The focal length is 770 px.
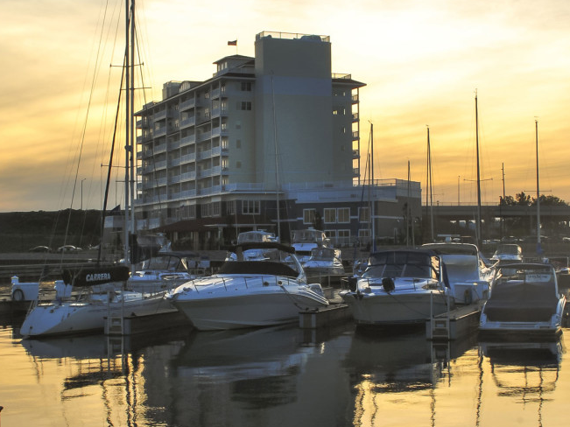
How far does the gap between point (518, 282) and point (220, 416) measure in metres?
13.9

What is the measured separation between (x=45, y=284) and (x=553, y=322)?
42.3 meters

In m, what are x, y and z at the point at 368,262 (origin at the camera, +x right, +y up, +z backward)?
(3.08, -1.83, -28.33)

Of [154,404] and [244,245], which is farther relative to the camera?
[244,245]

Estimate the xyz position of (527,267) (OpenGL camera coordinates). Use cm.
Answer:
(820, -182, -2588)

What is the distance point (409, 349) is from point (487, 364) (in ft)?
10.6

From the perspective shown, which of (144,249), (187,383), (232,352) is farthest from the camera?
(144,249)

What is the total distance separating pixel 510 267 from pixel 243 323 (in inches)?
368

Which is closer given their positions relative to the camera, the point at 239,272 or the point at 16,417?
the point at 16,417

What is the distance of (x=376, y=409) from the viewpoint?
14.5 meters

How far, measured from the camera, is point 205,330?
1050 inches

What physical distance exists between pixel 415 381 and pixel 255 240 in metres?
47.3

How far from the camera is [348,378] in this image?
17.7 metres

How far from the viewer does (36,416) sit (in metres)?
14.6

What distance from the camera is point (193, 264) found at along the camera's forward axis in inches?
2098

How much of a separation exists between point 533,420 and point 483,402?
151 centimetres

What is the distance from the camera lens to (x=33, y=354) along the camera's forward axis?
22.7 m

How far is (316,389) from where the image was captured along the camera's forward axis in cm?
1641

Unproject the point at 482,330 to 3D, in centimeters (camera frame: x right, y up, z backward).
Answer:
(590, -349, -2282)

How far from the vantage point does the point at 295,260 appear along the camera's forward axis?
30.8m

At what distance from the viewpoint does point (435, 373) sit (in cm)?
1812

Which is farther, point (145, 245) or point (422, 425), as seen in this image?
point (145, 245)

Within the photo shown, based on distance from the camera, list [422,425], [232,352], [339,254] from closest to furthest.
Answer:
[422,425] < [232,352] < [339,254]
